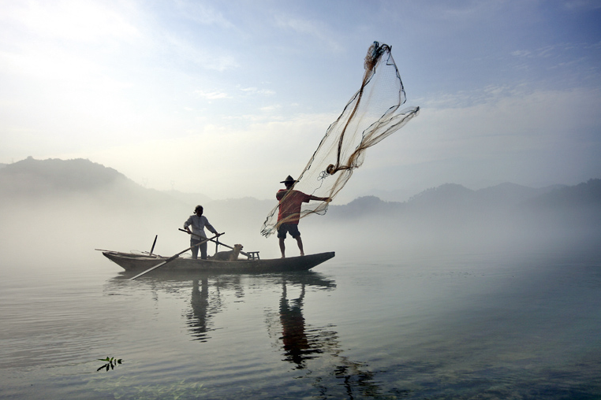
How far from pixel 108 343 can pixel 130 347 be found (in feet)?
1.84

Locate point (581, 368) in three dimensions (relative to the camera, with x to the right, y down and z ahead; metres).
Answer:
(3.53, 2.12, 5.24)

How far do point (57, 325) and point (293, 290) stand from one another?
6.12 meters

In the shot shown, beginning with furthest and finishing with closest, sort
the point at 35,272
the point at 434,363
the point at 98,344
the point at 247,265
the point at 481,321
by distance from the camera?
the point at 35,272 → the point at 247,265 → the point at 481,321 → the point at 98,344 → the point at 434,363

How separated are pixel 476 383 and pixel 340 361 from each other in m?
1.67

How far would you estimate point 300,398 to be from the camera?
14.4ft

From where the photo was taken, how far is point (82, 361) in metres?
5.81

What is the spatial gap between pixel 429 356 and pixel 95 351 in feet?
16.1

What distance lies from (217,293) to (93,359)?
6196 mm

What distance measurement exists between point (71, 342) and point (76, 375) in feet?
6.31

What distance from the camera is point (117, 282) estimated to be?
15.4 meters

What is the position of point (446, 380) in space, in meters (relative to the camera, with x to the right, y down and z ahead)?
(1.69, 2.10, 4.85)

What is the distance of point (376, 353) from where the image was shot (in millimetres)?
5934

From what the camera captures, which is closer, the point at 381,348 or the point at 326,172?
the point at 381,348

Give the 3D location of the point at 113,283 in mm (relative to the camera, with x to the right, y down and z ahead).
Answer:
(-6655, 2988, 14982)

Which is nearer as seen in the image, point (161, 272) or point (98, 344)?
point (98, 344)

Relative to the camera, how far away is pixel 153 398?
4.49 m

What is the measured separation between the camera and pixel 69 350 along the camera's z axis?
6.39m

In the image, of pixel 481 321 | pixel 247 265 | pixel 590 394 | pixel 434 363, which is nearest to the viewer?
pixel 590 394

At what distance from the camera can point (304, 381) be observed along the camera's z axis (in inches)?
191

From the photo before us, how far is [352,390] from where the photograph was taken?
4607mm

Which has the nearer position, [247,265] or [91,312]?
[91,312]

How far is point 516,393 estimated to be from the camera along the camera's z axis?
4465 millimetres
